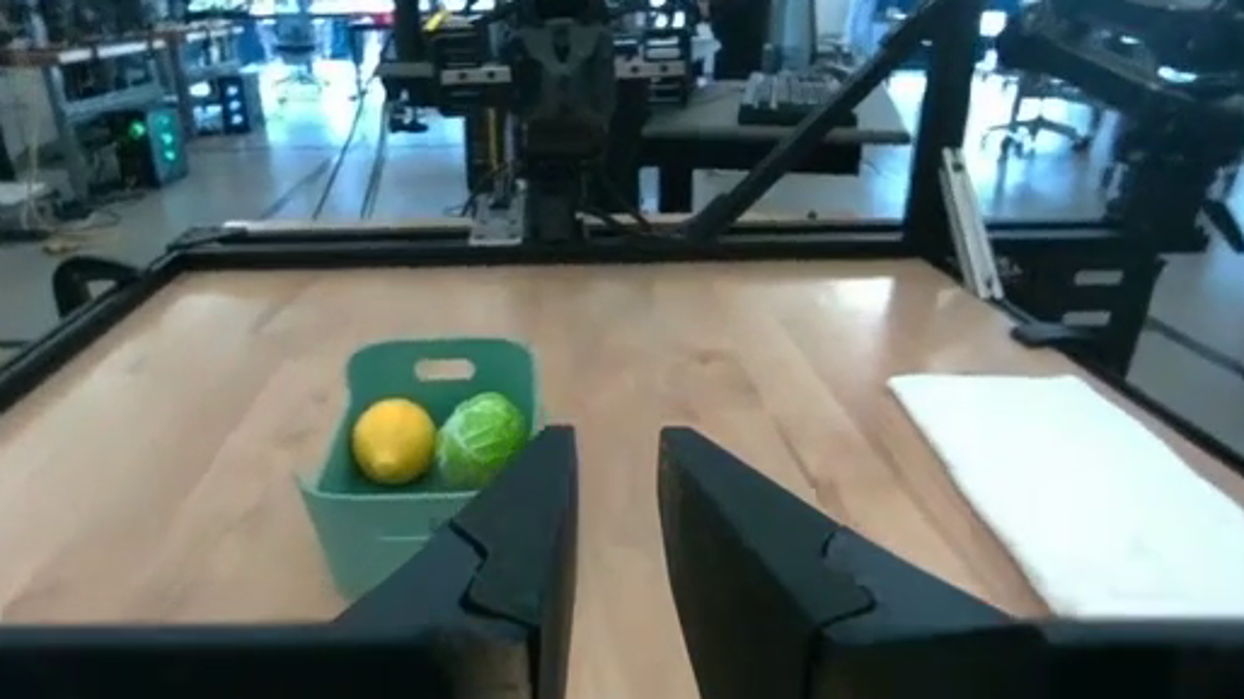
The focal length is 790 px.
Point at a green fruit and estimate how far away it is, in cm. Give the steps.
Position in the image: (482, 436)
Edge pixels: (441, 477), (515, 404)
Size in pixels = sqrt((515 - 441)^2 + (477 - 404)^2) = 104 px
Actual size ≈ 5.1 cm
Depth = focal length * actual size / size in pixels = 790 * 5.1 / 104 = 38.7 cm
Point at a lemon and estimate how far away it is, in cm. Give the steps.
Position in the image: (395, 431)
Edge pixels: (352, 442), (434, 442)
Size in pixels = 434 - 352 = 82 px
Actual size ≈ 4.1 cm
Depth = focal length * actual size / size in pixels = 790 * 4.1 / 82 = 39.5 cm
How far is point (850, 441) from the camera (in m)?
0.45
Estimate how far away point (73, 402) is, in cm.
50.7
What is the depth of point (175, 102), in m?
4.52
